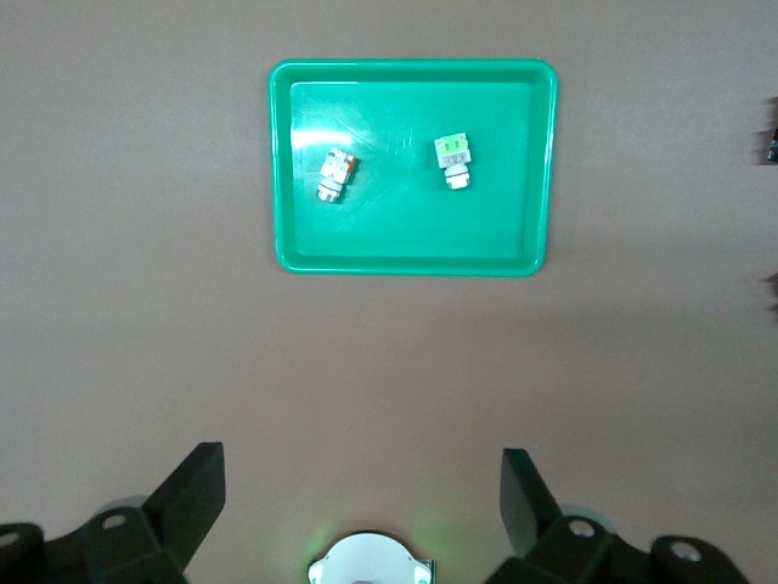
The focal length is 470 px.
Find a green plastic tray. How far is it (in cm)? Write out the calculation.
Location: (398, 222)
Edge pixels: (272, 167), (551, 167)
Apparent size = 551 - 272 = 279 px
Actual size ≈ 33.6 cm
Depth = focal length · actual size / apparent size = 470 · 33.6 / 279 = 56.6 cm
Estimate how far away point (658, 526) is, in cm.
69.9
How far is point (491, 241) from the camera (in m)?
0.607
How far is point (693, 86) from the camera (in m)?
0.557
